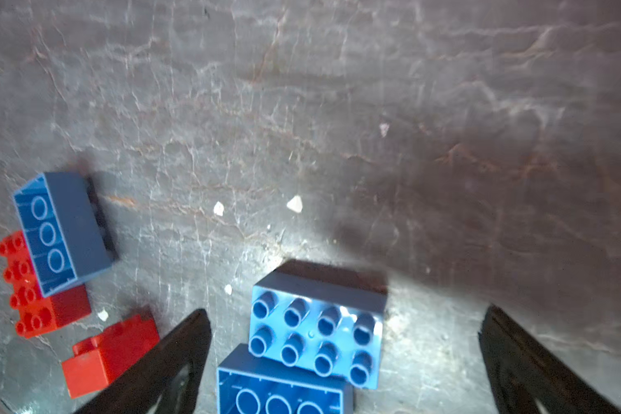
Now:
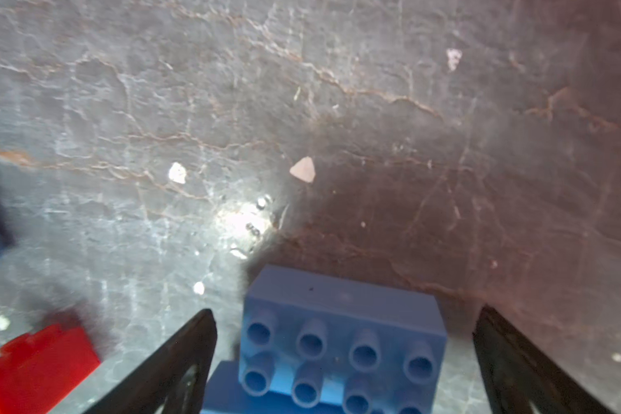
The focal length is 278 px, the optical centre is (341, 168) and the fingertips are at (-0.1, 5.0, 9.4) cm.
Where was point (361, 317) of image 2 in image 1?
[327, 302]
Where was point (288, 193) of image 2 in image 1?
[285, 220]
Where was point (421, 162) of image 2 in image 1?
[369, 197]
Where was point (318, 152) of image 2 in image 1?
[304, 192]
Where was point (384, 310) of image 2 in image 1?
[342, 299]
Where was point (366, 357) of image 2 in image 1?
[326, 328]
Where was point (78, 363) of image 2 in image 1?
[148, 343]
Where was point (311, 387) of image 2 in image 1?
[292, 350]
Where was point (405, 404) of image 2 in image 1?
[353, 366]
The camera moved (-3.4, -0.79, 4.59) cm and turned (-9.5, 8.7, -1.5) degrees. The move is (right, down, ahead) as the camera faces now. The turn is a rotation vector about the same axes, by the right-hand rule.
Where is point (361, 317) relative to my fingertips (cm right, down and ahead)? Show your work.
Match in image 1: (327, 302)
Lens distortion: small
Without the rotation = (327, 302) rotated by (9.5, -8.7, 1.5) degrees = (283, 250)
Disparity in x = 283 − 361 = -78 px
Pixels from centre = 283 − 341 = -58 px
Depth = (focal length × move right − pixels from centre × move ahead) ÷ disparity = (278 × (-3.4) − (-58) × 4.59) ÷ (-78) = (-945.2 − (-266.22)) ÷ (-78) = -678.98 ÷ (-78) = 8.7 cm
Right of the camera ≈ 0.6 cm
Down from the camera ≈ 4.4 cm
From the fingertips = (right, down, depth) − fingertips = (0.6, 4.4, 8.7) − (-0.1, 5.0, 9.4) = (0.7, -0.6, -0.7) cm
Would closing now pinch that exact spot? yes
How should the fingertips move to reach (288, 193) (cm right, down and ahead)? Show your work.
Match in image 1: (285, 220)
Lens distortion: small
Without the rotation = (285, 220) rotated by (9.5, -8.7, 1.5) degrees = (240, 172)
Disparity in x = 240 − 288 = -48 px
Pixels from centre = 240 − 341 = -101 px
Depth = (focal length × move right − pixels from centre × move ahead) ÷ disparity = (278 × (-3.4) − (-101) × 4.59) ÷ (-48) = (-945.2 − (-463.59)) ÷ (-48) = -481.61 ÷ (-48) = 10.0 cm
Right of the camera = (x − centre x) × depth ÷ focal length = (288 − 341) × 10.0 ÷ 278 = -1.9 cm
Down from the camera = (y − centre y) × depth ÷ focal length = (193 − 168) × 10.0 ÷ 278 = 0.9 cm
From the fingertips = (right, down, depth) − fingertips = (-1.9, 0.9, 10.0) − (-0.1, 5.0, 9.4) = (-1.8, -4.1, 0.6) cm
Would closing now pinch that exact spot? no
